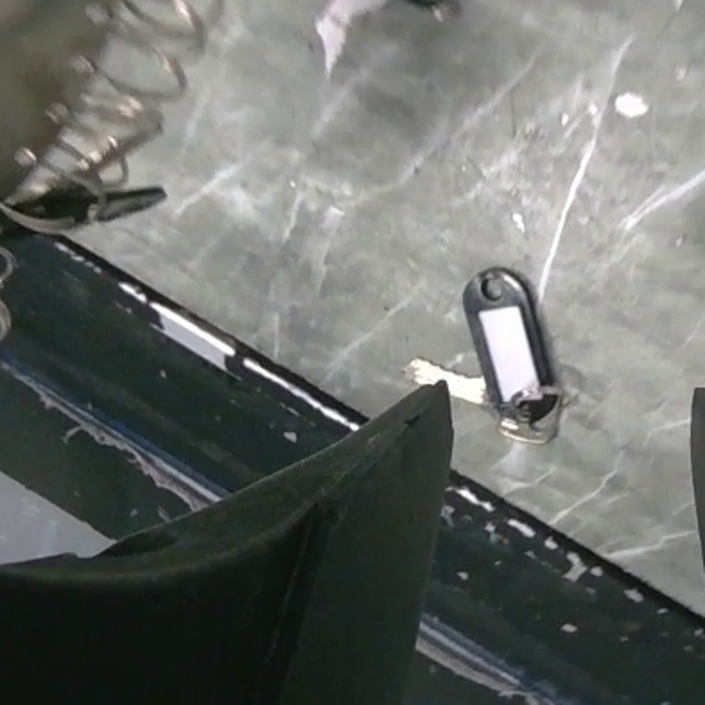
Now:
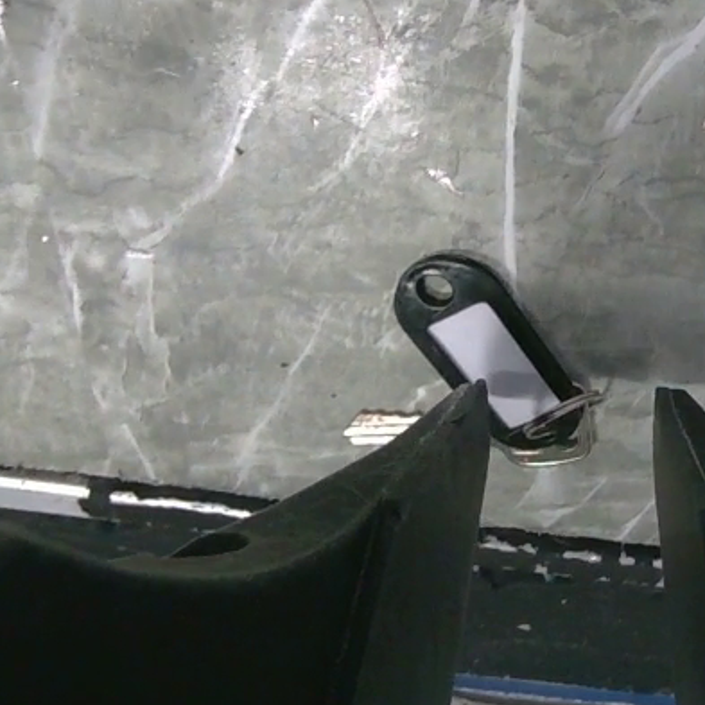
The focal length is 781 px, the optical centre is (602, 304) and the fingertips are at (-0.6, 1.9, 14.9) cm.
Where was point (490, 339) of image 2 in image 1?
[513, 335]
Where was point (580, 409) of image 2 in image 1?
[552, 405]
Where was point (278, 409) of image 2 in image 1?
[370, 337]
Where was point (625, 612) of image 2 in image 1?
[538, 591]
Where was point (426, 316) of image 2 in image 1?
[480, 304]
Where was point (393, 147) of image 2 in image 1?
[499, 196]
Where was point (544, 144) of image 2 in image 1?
[583, 222]
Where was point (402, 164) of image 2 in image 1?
[500, 207]
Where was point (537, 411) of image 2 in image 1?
[527, 395]
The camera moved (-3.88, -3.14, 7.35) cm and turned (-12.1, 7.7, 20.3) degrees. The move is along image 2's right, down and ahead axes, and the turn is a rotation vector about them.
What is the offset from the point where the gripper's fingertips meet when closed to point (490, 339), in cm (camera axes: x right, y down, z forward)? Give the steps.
In image 1: (513, 335)
Lens distortion: small
Without the rotation = (513, 335) rotated by (12.1, -7.7, -20.3) degrees = (392, 220)
Shift in y = 220 - 339 = -119 px
Pixels from centre = 220 - 304 = -84 px
Depth = (focal length * move down - pixels from centre * move ahead) / shift = (781 * (-3.14) - (-84) * 7.35) / (-119) = (-2452.34 - (-617.4)) / (-119) = -1834.94 / (-119) = 15.4 cm
Right of the camera = (x - centre x) * depth / focal length = (490 - 602) * 15.4 / 781 = -2.2 cm
Down from the camera = (y - centre y) * depth / focal length = (339 - 304) * 15.4 / 781 = 0.7 cm
Offset = (right, down, depth) - fingertips = (-2.2, 0.7, 15.4) - (-0.6, 1.9, 14.9) = (-1.6, -1.2, 0.5) cm
Between the fingers? maybe
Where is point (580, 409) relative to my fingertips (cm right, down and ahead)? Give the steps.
In image 1: (552, 405)
Lens distortion: small
Without the rotation = (552, 405) rotated by (12.1, -7.7, -20.3) degrees = (457, 273)
Shift in y = 273 - 409 = -136 px
Pixels from centre = 273 - 304 = -31 px
Depth = (focal length * move down - pixels from centre * move ahead) / shift = (781 * (-3.14) - (-31) * 7.35) / (-136) = (-2452.34 - (-227.85)) / (-136) = -2224.49 / (-136) = 16.4 cm
Right of the camera = (x - centre x) * depth / focal length = (580 - 602) * 16.4 / 781 = -0.5 cm
Down from the camera = (y - centre y) * depth / focal length = (409 - 304) * 16.4 / 781 = 2.2 cm
Offset = (right, down, depth) - fingertips = (-0.5, 2.2, 16.4) - (-0.6, 1.9, 14.9) = (0.1, 0.3, 1.5) cm
Between the fingers? maybe
